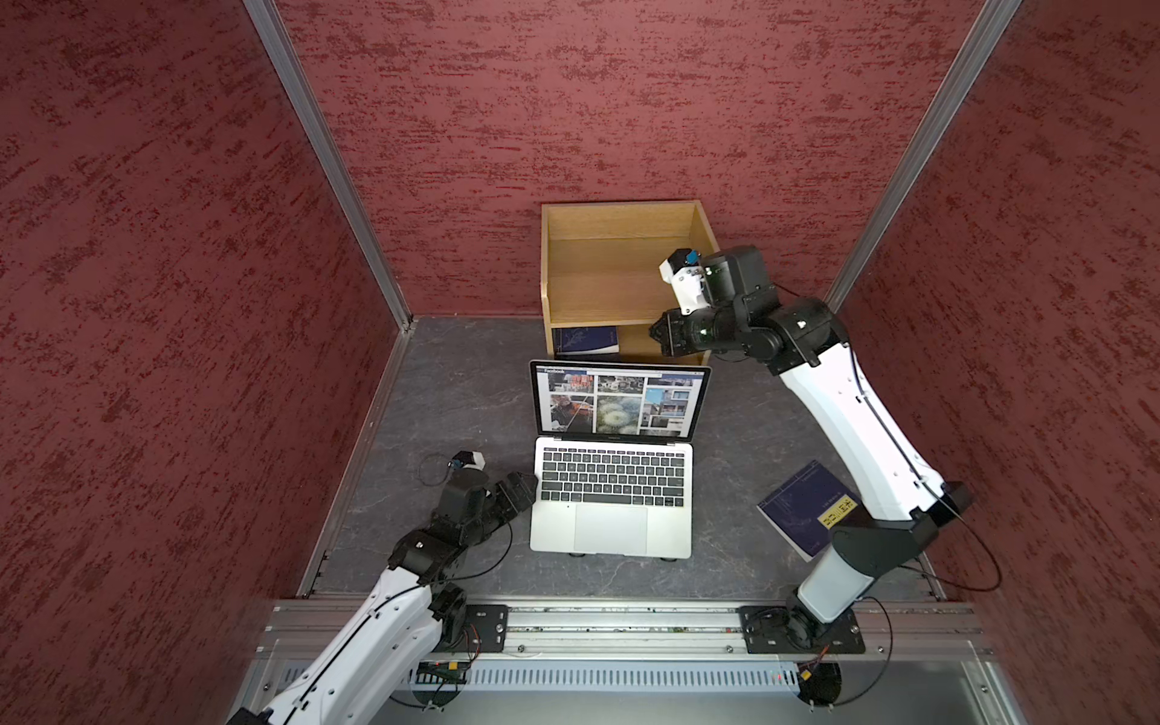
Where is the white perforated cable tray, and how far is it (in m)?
(477, 675), 0.719 m
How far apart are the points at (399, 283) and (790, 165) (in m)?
1.00
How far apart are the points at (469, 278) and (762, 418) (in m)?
0.82
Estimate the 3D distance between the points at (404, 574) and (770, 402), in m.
0.86
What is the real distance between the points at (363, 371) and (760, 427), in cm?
96.3
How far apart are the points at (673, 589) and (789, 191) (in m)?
0.86
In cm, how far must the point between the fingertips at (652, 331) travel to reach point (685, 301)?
10.9
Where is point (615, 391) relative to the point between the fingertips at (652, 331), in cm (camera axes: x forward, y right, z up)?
5.5, -5.7, -10.1
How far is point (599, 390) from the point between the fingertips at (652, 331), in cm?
14.1
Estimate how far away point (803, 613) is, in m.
0.66
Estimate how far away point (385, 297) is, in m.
1.17
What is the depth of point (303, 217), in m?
0.84
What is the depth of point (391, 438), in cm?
99.8
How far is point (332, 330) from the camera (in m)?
0.94
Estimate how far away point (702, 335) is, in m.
0.58
